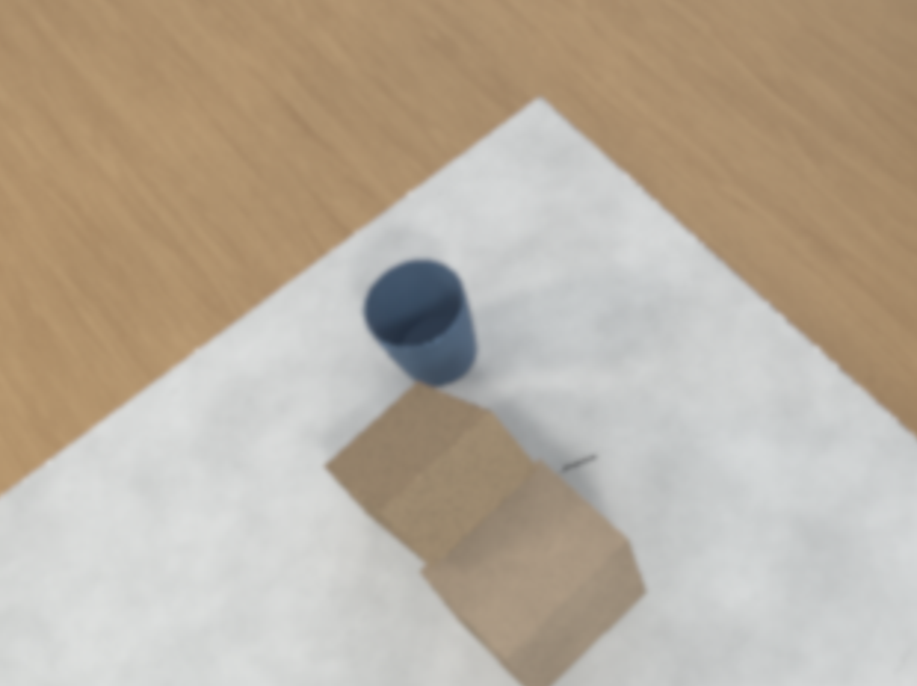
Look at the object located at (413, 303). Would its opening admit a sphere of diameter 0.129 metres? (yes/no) no
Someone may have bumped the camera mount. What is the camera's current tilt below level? approx. 56 deg
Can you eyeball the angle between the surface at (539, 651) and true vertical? approx. 0 deg
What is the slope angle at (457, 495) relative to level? approx. 48 deg
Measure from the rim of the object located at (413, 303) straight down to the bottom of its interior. approx. 0.059 metres
